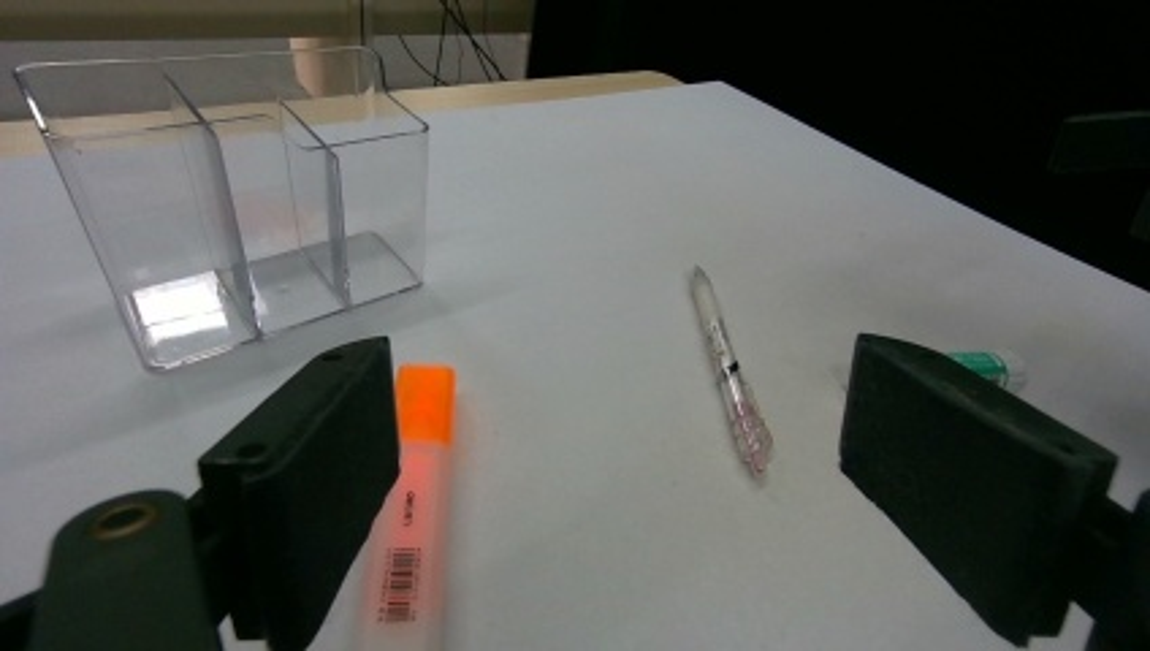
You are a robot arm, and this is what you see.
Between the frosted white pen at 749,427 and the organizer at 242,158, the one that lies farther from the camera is the frosted white pen.
